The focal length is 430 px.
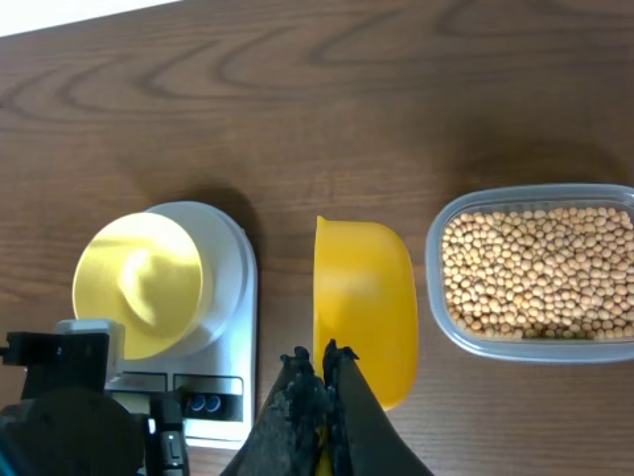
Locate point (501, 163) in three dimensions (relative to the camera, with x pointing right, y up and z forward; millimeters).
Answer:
(166, 67, 390)

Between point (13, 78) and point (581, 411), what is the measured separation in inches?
28.01

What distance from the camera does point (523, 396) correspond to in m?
0.35

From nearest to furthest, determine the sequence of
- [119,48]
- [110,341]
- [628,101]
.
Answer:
[110,341], [628,101], [119,48]

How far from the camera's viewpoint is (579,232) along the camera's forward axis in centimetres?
31.4

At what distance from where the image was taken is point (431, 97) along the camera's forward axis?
41.7 cm

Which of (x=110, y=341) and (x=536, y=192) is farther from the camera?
(x=536, y=192)

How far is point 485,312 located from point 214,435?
0.25 metres

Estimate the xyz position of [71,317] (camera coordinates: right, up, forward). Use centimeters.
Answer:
(-25.8, -8.4, 44.3)

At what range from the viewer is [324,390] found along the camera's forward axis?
81 millimetres

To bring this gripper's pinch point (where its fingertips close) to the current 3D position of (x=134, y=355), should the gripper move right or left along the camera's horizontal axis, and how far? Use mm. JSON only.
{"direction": "left", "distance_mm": 144}

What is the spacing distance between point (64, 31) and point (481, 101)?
1.679ft

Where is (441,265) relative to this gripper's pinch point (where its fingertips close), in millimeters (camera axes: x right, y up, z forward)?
(94, 15, 222)

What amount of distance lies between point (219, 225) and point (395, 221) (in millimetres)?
161

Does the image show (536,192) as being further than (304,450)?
Yes

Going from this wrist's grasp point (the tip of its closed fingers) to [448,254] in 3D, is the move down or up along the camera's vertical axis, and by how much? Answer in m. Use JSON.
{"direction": "up", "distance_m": 0.022}

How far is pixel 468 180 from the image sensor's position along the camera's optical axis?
0.39 metres

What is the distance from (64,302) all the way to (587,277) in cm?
48.5

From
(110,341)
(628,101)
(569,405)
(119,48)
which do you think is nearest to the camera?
(110,341)

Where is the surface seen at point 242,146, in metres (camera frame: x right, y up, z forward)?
(-0.078, 0.096, 0.445)

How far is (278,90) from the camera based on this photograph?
45.1 centimetres

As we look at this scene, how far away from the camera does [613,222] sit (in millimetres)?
311

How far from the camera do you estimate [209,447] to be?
386 mm

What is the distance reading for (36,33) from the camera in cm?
54.1

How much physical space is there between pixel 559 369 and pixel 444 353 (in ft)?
0.29

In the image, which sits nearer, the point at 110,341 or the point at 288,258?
the point at 110,341

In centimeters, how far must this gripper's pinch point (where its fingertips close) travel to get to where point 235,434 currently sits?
31.4
